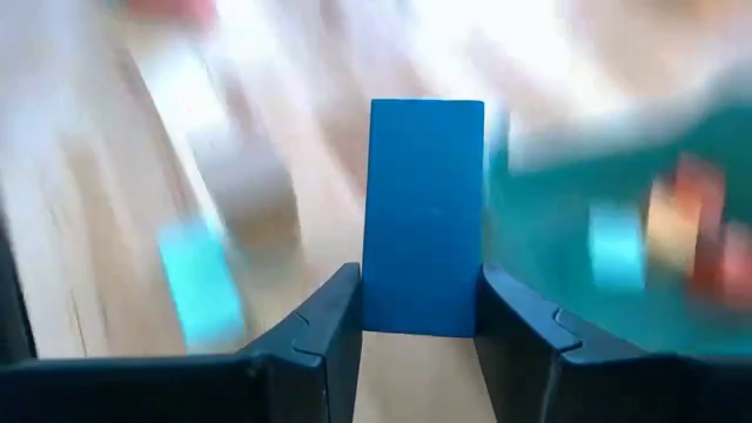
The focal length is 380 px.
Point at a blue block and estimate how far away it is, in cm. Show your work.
Pixel: (424, 200)
Opposite edges: (420, 334), (426, 100)
Size in the image = sqrt((426 - 420)^2 + (334 - 100)^2) = 234 px
Physical size: about 5.8 cm
Distance = focal length * physical size / size in the image = 380 * 5.8 / 234 = 9.4 cm
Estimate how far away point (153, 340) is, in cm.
19.3
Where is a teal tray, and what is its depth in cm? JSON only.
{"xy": [670, 322], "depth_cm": 21.8}
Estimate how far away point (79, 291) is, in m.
0.198
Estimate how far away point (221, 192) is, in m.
0.231
